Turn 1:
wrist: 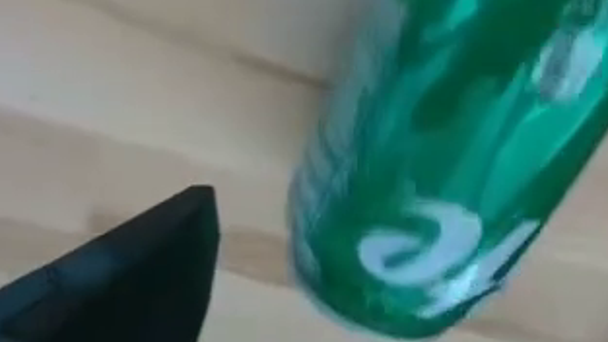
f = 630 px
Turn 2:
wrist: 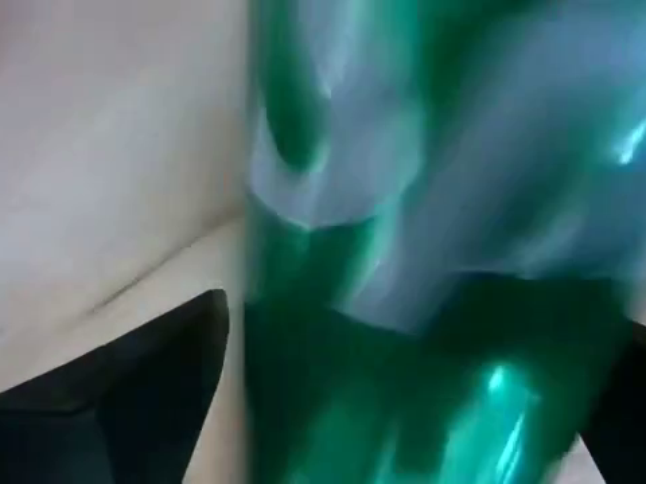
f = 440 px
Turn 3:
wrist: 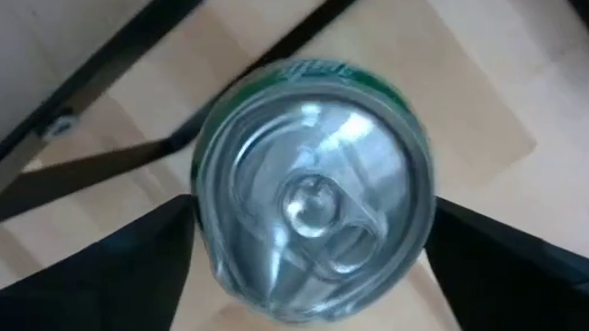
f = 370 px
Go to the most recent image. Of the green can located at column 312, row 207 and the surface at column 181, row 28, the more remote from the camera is the surface at column 181, row 28.
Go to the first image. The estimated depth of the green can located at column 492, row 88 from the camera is 11.8cm.
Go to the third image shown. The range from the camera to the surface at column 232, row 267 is 9.5cm.
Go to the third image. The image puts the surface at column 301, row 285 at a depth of 9.5cm.
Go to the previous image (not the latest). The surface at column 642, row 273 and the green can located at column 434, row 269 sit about 5.9cm from each other.
